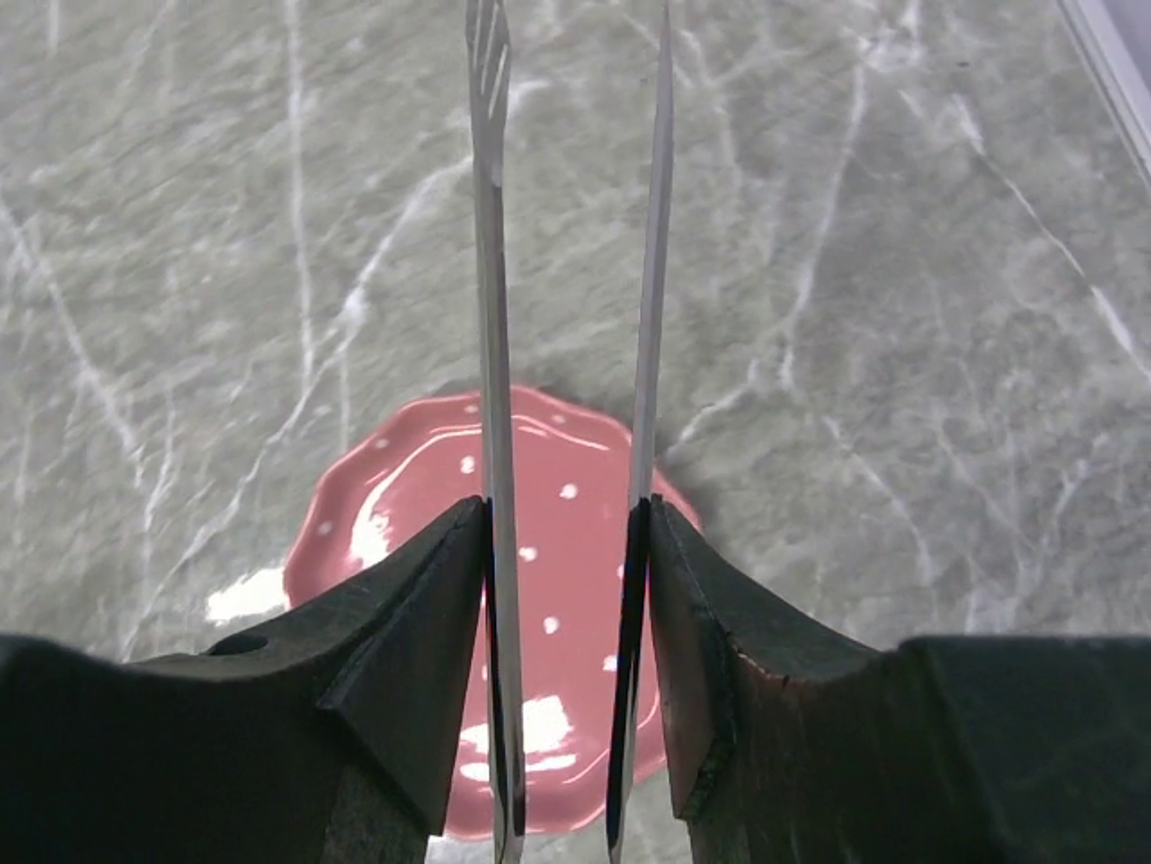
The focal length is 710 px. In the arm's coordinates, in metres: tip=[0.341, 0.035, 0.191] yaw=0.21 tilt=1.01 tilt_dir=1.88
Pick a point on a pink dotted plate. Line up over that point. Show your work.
Pink dotted plate: at (418, 467)
Spot straight below the gripper: (643, 516)
Gap right in the picture: about -0.105 m
Gap up in the picture: about 0.023 m
Picture right, in the arm's axes = (cos(yaw), sin(yaw)) = (cos(0.21), sin(0.21)) = (0.978, 0.208)
Picture up, in the arm's axes = (-sin(yaw), cos(yaw)) = (-0.208, 0.978)
Move = gap right * picture right + gap up * picture up = -0.105 * (0.978, 0.208) + 0.023 * (-0.208, 0.978) = (-0.107, 0.001) m
New position = tip + move = (0.341, 0.035) + (-0.107, 0.001) = (0.234, 0.036) m
Length of the move = sqrt((-0.107)^2 + 0.001^2) = 0.107 m
Lined up to begin with (within 0.02 m)? 0.107 >= 0.02, so no
